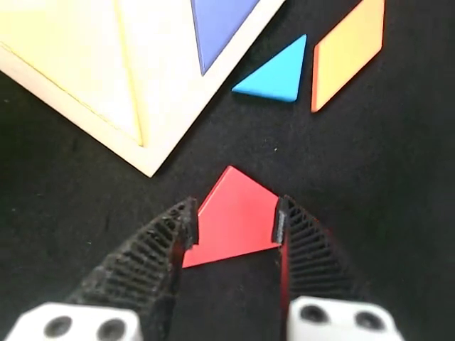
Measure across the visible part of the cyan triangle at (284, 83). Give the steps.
True span ~ 2.5 cm
Edges: (267, 61), (296, 99)
Span in pixels = sqrt((296 - 267)**2 + (99 - 61)**2) = 48 px
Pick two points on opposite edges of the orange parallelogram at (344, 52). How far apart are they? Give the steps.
True span ~ 2.6 cm
Edges: (327, 35), (361, 69)
Span in pixels = sqrt((361 - 327)**2 + (69 - 35)**2) = 48 px
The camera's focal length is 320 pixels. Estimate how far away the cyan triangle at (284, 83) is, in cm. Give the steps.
Distance from the camera = focal length * true span / span in pixels = 320 * 2.5 / 48 = 16.7 cm
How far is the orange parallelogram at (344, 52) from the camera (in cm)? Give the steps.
Distance from the camera = focal length * true span / span in pixels = 320 * 2.6 / 48 = 17.3 cm
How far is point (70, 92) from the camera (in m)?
0.165
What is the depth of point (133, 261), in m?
0.095
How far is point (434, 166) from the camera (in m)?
0.191
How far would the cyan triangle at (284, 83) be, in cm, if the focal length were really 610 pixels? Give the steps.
Distance from the camera = focal length * true span / span in pixels = 610 * 2.5 / 48 = 31.8 cm
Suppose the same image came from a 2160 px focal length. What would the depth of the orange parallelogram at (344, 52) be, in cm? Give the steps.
Distance from the camera = focal length * true span / span in pixels = 2160 * 2.6 / 48 = 117.0 cm
